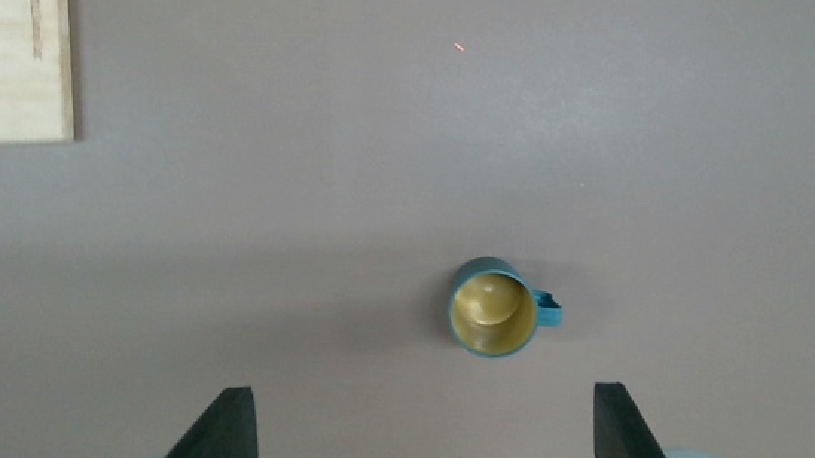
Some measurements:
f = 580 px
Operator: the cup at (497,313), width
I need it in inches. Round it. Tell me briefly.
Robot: The true width of the cup at (497,313) is 4 in.
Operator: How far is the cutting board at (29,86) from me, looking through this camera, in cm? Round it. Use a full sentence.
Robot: Measured from the camera, the cutting board at (29,86) is 59 cm away.
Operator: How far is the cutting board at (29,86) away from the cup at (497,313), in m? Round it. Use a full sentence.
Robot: A straight line from the cutting board at (29,86) to the cup at (497,313) would be 0.54 m long.
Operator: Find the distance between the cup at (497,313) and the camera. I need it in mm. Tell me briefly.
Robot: The depth of the cup at (497,313) is 607 mm.
